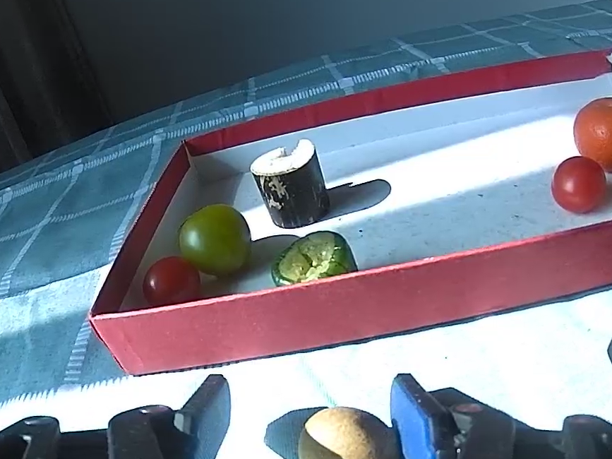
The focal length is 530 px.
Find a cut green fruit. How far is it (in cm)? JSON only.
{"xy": [322, 254], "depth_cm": 20.1}
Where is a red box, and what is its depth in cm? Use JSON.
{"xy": [451, 130], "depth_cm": 32.7}
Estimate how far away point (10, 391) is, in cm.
22.5
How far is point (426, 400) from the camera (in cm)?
11.0
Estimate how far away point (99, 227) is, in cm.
35.5
